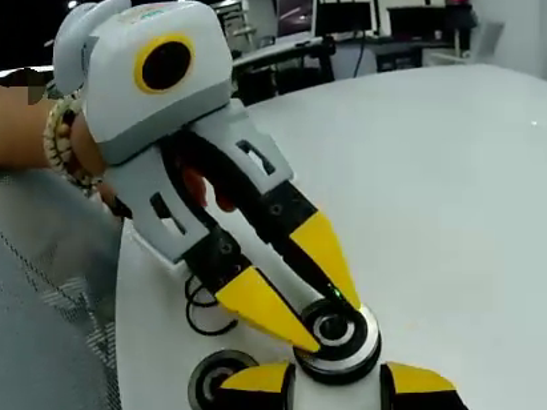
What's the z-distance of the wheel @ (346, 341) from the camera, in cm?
Approximately 11.2 centimetres
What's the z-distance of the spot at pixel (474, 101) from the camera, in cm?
Approximately 38.8 centimetres
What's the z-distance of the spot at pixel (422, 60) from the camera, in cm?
Approximately 174.8 centimetres
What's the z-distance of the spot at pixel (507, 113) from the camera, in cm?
Approximately 32.9 centimetres
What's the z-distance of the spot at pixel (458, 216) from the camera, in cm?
Approximately 18.1 centimetres
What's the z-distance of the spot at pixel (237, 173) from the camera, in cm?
Approximately 13.9 centimetres
